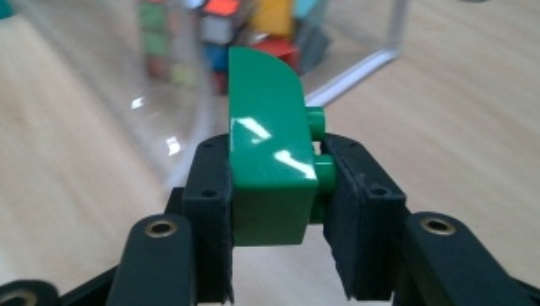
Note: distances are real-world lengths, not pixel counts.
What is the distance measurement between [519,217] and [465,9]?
223 millimetres

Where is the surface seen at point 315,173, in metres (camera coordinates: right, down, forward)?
(0.010, 0.005, 0.087)

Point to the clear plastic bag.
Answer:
[165, 116]

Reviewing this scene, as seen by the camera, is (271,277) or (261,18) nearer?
(271,277)

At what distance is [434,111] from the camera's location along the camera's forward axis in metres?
0.258

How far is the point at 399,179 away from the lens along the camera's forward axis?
21.7cm

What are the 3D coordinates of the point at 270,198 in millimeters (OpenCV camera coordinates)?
(0, 10, 86)

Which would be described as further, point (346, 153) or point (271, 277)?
point (271, 277)

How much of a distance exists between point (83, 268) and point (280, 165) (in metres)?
0.121

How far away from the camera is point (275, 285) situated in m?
0.169

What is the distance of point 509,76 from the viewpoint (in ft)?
0.968

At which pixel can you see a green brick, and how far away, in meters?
[270,146], 0.090 meters

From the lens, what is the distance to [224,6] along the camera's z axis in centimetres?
20.1

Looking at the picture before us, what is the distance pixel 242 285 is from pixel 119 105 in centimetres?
12.9

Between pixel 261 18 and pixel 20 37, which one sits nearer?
pixel 261 18

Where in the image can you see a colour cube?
(194, 11)

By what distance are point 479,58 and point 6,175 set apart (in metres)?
0.332

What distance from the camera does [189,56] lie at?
0.450 feet

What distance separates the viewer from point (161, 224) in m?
0.068

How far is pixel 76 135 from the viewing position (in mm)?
205
